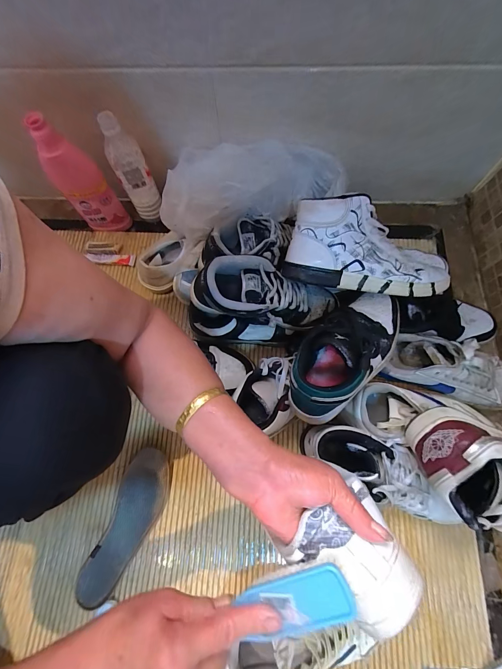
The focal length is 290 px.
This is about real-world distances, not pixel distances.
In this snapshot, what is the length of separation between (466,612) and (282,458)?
46.6 centimetres

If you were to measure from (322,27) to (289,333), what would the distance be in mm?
475

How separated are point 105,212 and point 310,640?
0.850m

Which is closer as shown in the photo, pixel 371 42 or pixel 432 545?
pixel 432 545

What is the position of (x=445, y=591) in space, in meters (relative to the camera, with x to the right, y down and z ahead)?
(0.307, 0.406, 0.460)

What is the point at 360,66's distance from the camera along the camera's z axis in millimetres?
494

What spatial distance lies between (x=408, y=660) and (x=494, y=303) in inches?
24.90

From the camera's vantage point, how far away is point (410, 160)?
0.608 metres

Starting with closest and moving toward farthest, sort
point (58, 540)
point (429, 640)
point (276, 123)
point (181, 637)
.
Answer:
point (181, 637) → point (429, 640) → point (58, 540) → point (276, 123)

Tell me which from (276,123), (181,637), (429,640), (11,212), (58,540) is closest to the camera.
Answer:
(11,212)

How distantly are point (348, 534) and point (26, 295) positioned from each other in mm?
323

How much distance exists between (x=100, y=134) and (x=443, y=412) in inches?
31.17

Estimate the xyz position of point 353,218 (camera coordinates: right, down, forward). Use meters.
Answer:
(0.150, -0.170, 0.427)

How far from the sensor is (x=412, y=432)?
0.427 metres

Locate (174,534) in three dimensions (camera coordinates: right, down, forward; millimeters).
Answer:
(-131, 344, 499)

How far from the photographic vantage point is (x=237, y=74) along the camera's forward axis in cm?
55.6

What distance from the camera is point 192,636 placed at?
0.221m

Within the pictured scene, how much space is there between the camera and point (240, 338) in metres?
0.542

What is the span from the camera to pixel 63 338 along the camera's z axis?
0.808 feet

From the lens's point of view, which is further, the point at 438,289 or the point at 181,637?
the point at 438,289

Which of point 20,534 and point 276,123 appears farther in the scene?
point 276,123

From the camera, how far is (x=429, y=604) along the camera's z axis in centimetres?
45.5

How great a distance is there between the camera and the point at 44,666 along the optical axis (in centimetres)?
22.1
